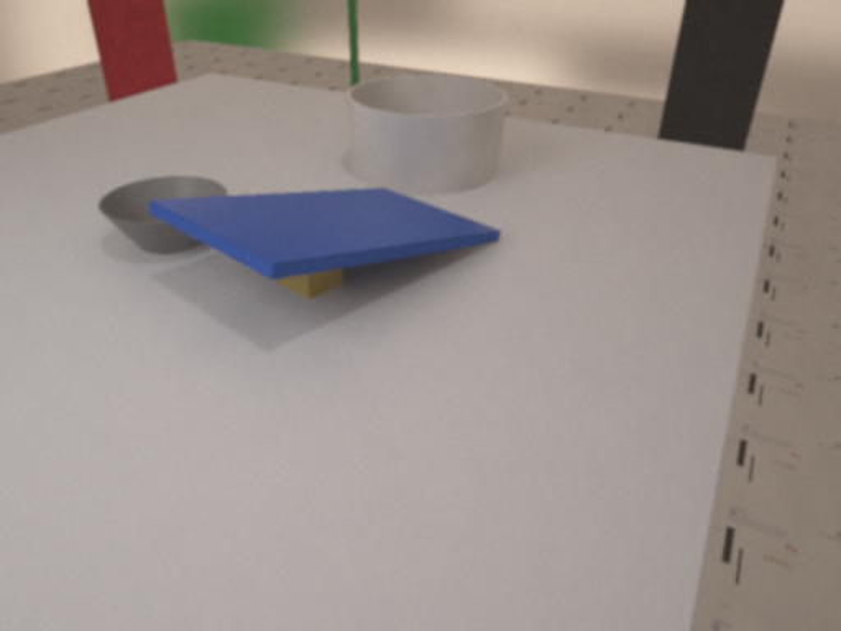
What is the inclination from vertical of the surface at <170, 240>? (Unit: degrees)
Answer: roughly 32°
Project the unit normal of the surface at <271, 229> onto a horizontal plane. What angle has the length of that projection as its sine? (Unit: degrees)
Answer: roughly 14°
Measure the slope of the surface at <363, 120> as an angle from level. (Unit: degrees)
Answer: roughly 89°
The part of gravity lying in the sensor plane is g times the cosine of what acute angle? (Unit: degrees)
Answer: roughly 32°
